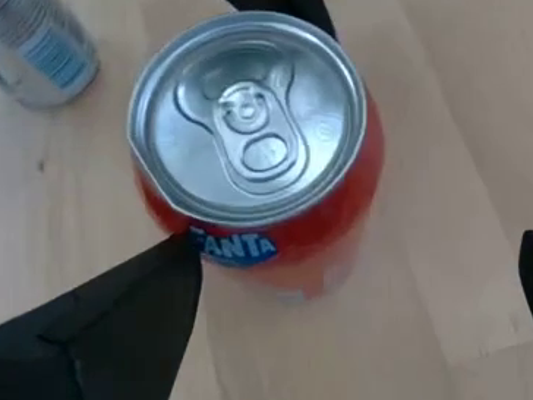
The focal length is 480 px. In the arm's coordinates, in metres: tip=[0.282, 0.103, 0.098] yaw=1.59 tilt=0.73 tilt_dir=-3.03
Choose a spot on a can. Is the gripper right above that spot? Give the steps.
Can: pixel (254, 148)
Where the gripper would land: (365, 304)
Gap right in the image ≈ -0.026 m
Gap up in the image ≈ 0.023 m
Image right, in the arm's axes = (cos(yaw), sin(yaw)) = (cos(1.59), sin(1.59)) = (-0.019, 1.000)
Image up, in the arm's axes = (-sin(yaw), cos(yaw)) = (-1.000, -0.019)
Move = gap right × image right + gap up × image up = -0.026 × (-0.019, 1.000) + 0.023 × (-1.000, -0.019) = (-0.023, -0.026) m
Target = tip + move = (0.282, 0.103) + (-0.023, -0.026) = (0.259, 0.077) m
Length of the move = √((-0.023)² + (-0.026)²) = 0.035 m
Lined up (within 0.02 m)? 0.035 ≥ 0.02, so no
